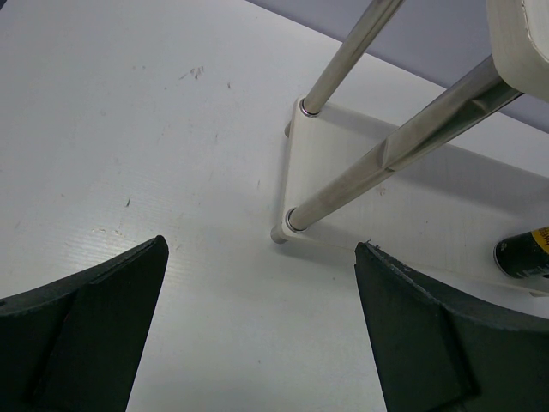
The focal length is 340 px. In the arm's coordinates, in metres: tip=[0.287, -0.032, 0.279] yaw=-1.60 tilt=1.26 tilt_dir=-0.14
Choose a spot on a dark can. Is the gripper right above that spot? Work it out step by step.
Dark can: pixel (521, 255)
Spot straight below the gripper: (191, 300)
Error right in the image ≈ 0.400 m
Error up in the image ≈ 0.065 m
Image right, in the arm's axes = (cos(yaw), sin(yaw)) = (cos(-1.60), sin(-1.60)) = (-0.029, -1.000)
Image up, in the arm's axes = (-sin(yaw), cos(yaw)) = (1.000, -0.029)
Move = error right × image right + error up × image up = 0.400 × (-0.029, -1.000) + 0.065 × (1.000, -0.029) = (0.053, -0.402) m
New position = tip + move = (0.287, -0.032) + (0.053, -0.402) = (0.340, -0.434) m
Distance to move = √(0.053² + (-0.402)²) = 0.405 m
Lined up (within 0.02 m)? 0.405 ≥ 0.02, so no
